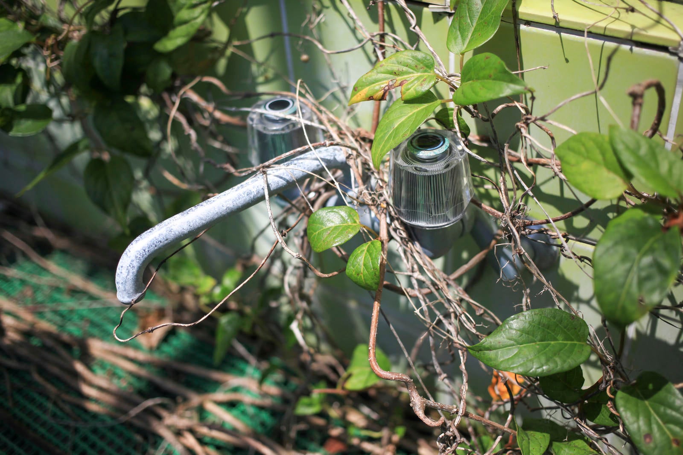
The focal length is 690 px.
> open gripper how much for the green leaf located at (536,343)? (Unit: cm) Use a full sentence.
The green leaf located at (536,343) has a width of 3.7 cm.
> What's the minimum gripper opening that fits around the ribbed transparent knob located at (430,179)? (Unit: cm) Use a full sentence.
Side to side, the width of the ribbed transparent knob located at (430,179) is about 5.1 cm.
> What would you say the width of the leaf with brown spot located at (396,77) is? (Unit: cm) Use a full sentence.
A grasp on the leaf with brown spot located at (396,77) requires a jaw opening of about 2.8 cm.
> how long the green leaf located at (536,343) in real life
(Unit: cm) Use a full sentence.
Based on the photo, the length of the green leaf located at (536,343) is estimated at 6.6 cm.
